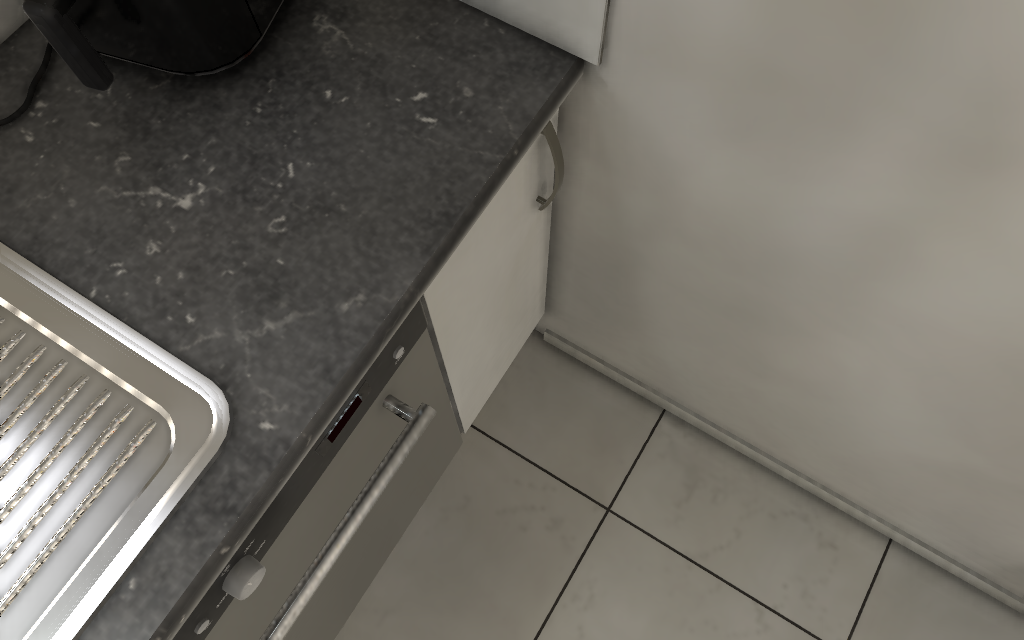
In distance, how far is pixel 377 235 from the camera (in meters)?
0.761

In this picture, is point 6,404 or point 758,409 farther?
point 758,409

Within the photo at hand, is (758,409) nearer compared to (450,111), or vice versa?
(450,111)

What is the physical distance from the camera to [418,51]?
2.786 feet

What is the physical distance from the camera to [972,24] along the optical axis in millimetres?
574

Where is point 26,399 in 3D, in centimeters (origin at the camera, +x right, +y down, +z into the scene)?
(-44.9, 7.3, 70.0)

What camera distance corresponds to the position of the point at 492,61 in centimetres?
84.2

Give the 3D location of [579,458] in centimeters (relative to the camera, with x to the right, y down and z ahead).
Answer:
(14.1, 28.8, 157.7)

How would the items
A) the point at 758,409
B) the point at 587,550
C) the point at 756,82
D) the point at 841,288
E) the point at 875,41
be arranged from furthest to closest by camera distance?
the point at 587,550, the point at 758,409, the point at 841,288, the point at 756,82, the point at 875,41

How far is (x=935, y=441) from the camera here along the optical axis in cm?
111.9

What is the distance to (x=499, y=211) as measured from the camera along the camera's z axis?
94.2 centimetres

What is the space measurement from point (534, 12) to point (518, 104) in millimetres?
101

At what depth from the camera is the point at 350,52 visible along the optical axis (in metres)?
0.850

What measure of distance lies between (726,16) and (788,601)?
3.870ft

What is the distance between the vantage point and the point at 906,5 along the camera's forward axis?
0.590m

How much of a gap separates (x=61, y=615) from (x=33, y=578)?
0.045 m

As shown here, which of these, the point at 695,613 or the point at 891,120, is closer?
the point at 891,120

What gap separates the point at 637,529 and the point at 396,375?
811 mm

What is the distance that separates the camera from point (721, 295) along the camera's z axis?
111.3 centimetres

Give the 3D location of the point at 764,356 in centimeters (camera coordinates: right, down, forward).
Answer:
(39.9, 5.8, 119.6)

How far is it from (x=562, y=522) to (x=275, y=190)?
0.985 metres

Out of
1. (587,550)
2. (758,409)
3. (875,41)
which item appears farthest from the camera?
(587,550)

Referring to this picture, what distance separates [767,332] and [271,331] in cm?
73.2
